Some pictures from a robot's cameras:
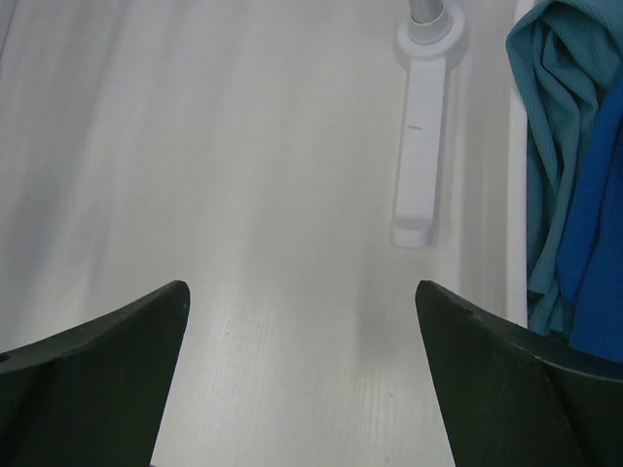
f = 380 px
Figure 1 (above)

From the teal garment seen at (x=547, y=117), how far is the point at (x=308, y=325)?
about 225 mm
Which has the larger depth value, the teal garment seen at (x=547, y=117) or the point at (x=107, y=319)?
the teal garment seen at (x=547, y=117)
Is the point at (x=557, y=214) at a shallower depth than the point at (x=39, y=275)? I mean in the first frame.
yes
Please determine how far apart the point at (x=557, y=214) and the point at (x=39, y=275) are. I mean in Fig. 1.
about 515 mm
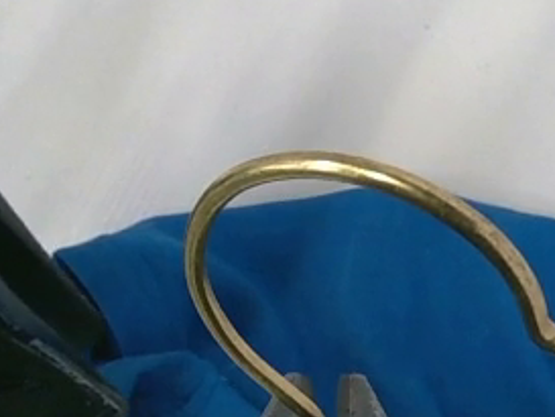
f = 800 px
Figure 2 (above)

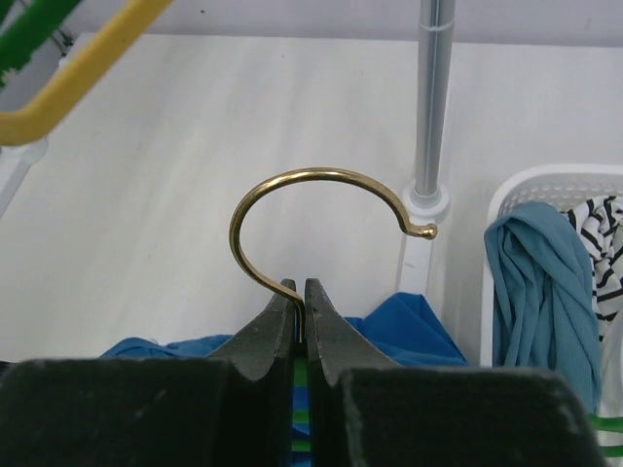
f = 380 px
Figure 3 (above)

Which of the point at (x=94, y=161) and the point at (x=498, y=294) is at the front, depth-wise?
the point at (x=498, y=294)
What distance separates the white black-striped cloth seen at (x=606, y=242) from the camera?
about 362 mm
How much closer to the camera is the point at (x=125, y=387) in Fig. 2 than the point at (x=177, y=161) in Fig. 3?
279 mm
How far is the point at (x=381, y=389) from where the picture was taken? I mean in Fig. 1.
about 291 mm
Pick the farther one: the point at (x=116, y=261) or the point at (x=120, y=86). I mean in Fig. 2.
the point at (x=120, y=86)
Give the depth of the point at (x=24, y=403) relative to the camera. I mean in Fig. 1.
about 63 mm
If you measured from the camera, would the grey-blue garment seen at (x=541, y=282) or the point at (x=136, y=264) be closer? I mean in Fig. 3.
the grey-blue garment seen at (x=541, y=282)
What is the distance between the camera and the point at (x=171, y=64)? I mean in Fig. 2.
about 392 mm
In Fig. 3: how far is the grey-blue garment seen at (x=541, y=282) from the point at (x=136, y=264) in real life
about 471 mm
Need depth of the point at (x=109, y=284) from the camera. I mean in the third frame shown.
about 500 mm
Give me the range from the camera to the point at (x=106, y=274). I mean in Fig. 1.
about 409 mm
